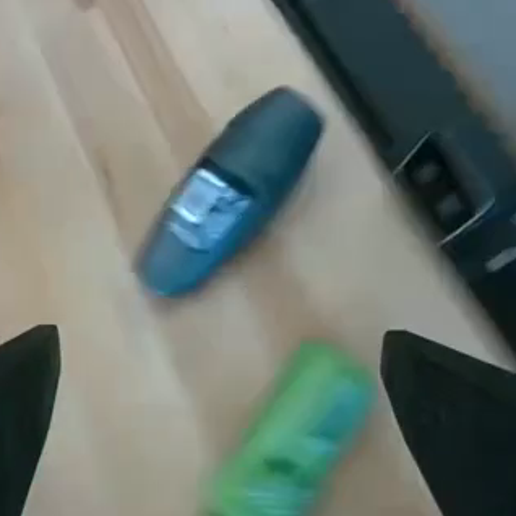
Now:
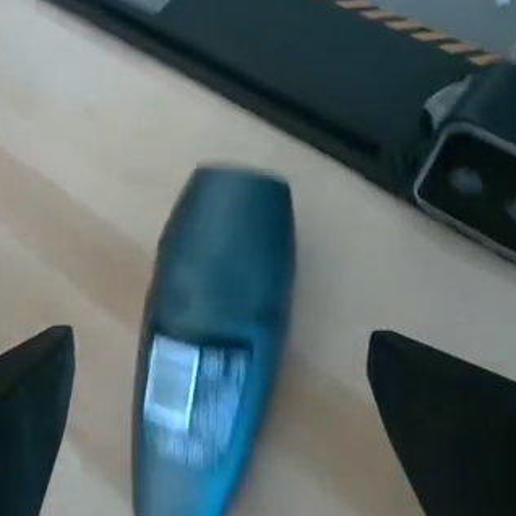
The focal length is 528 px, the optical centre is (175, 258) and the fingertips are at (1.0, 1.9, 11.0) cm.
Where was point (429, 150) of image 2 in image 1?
[415, 144]
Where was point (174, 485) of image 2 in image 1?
[168, 250]
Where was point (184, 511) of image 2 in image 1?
[164, 271]
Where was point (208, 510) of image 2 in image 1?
[180, 275]
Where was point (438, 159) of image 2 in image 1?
[416, 152]
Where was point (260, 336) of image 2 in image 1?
[265, 192]
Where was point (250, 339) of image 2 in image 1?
[258, 191]
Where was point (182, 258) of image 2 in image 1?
[241, 131]
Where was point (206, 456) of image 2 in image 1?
[197, 242]
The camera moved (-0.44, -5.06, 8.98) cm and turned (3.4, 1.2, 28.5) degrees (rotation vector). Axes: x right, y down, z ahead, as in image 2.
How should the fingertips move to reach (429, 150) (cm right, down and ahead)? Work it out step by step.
Same point in image 1: (415, 144)
Lens distortion: small
Corrected for the turn = (415, 144) rotated by (-3.4, -1.2, -28.5) degrees = (325, 81)
Disparity in x = 325 - 429 = -104 px
Pixels from centre = 325 - 175 = 150 px
Depth = (focal length * move right - pixels from centre * move ahead) / disparity = (528 * (-0.44) - 150 * 8.98) / (-104) = (-232.32 - 1347) / (-104) = -1579.32 / (-104) = 15.2 cm
Right of the camera = (x - centre x) * depth / focal length = (429 - 175) * 15.2 / 528 = 7.3 cm
Down from the camera = (y - centre y) * depth / focal length = (150 - 258) * 15.2 / 528 = -3.1 cm
From the fingertips = (right, down, depth) - fingertips = (7.3, -3.1, 15.2) - (1.0, 1.9, 11.0) = (6.3, -5.0, 4.2) cm
Would closing now pinch that exact spot? no
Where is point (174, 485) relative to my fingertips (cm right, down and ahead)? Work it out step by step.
Same point in image 1: (168, 250)
Lens distortion: small
Corrected for the turn = (168, 250) rotated by (-3.4, -1.2, -28.5) degrees = (162, 287)
Disparity in y = 287 - 485 = -198 px
Pixels from centre = 287 - 258 = 29 px
Depth = (focal length * move down - pixels from centre * move ahead) / disparity = (528 * (-5.06) - 29 * 8.98) / (-198) = (-2671.68 - 260.42) / (-198) = -2932.1 / (-198) = 14.8 cm
Right of the camera = (x - centre x) * depth / focal length = (174 - 175) * 14.8 / 528 = 0.0 cm
Down from the camera = (y - centre y) * depth / focal length = (485 - 258) * 14.8 / 528 = 6.4 cm
From the fingertips = (right, down, depth) - fingertips = (0.0, 6.4, 14.8) - (1.0, 1.9, 11.0) = (-1.0, 4.5, 3.8) cm
Would closing now pinch that exact spot? no
